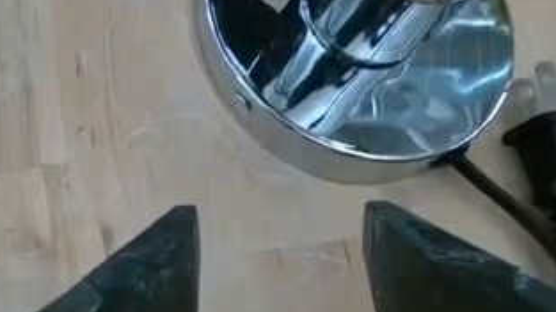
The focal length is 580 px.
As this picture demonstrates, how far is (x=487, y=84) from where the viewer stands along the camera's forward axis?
0.17 meters

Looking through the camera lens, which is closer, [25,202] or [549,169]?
[25,202]

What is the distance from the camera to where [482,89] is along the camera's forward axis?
0.17 m

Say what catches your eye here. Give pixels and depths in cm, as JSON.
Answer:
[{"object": "round chrome base disc", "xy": [444, 89], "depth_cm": 17.0}]

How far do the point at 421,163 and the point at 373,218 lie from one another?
0.07 meters

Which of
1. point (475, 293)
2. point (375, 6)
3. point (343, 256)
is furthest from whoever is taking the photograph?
point (343, 256)

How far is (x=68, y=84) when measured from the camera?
0.16m

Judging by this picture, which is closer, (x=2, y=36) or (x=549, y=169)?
(x=2, y=36)

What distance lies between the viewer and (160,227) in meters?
0.09

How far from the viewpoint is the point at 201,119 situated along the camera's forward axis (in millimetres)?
164

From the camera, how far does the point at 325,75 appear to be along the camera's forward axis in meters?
0.16

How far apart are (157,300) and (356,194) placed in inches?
4.11

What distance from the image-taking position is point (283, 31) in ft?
0.53

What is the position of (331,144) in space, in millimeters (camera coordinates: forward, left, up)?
(158, -14, 3)

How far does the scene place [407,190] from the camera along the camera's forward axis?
0.18 m

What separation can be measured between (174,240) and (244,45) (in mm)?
85

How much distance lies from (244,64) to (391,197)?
0.191 ft

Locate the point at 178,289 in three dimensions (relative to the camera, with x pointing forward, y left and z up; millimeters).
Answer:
(86, 15, -20)
